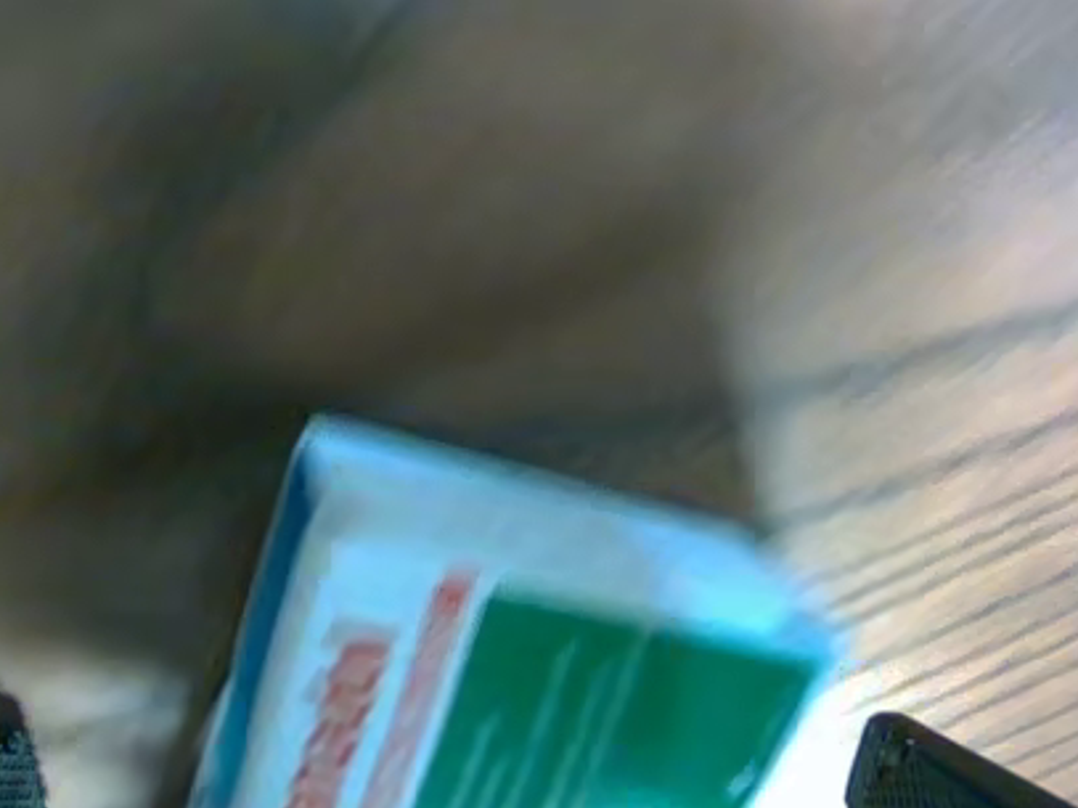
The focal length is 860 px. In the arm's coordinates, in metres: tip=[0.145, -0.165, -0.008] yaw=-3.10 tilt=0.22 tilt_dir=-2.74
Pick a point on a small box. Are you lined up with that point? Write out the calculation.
Small box: pixel (493, 724)
Going straight down, the gripper lands at: (414, 764)
Error right in the image ≈ 0.003 m
Error up in the image ≈ 0.020 m
Image right, in the arm's axes = (cos(yaw), sin(yaw)) = (cos(-3.10), sin(-3.10)) = (-0.999, -0.042)
Image up, in the arm's axes = (-sin(yaw), cos(yaw)) = (0.042, -0.999)
Move = error right × image right + error up × image up = 0.003 × (-0.999, -0.042) + 0.020 × (0.042, -0.999) = (-0.002, -0.020) m
Target = tip + move = (0.145, -0.165) + (-0.002, -0.020) = (0.143, -0.185) m
Distance to move = √((-0.002)² + (-0.020)²) = 0.02010 m
Lined up (within 0.02 m)? 0.02010 ≥ 0.02, so no
